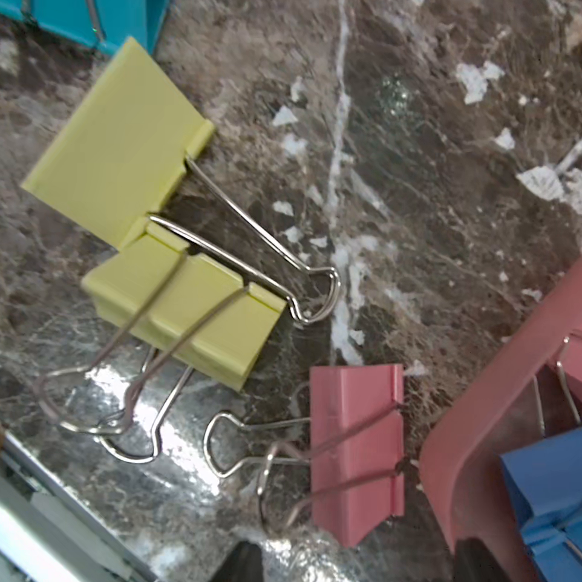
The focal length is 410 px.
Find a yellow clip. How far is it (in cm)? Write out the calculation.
Location: (109, 172)
Edge pixels: (73, 220), (172, 84)
Size in pixels = √((172 - 73)² + (220 - 84)²) = 168 px
Physical size ≈ 4.9 cm
Distance from the camera = focal length × physical size / size in pixels = 410 × 4.9 / 168 = 12.0 cm
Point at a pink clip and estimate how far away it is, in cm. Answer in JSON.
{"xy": [351, 394], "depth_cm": 12.6}
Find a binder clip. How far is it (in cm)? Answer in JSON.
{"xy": [97, 8], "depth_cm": 12.5}
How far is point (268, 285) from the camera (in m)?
0.143
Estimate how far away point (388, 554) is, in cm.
15.1
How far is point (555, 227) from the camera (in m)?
0.162
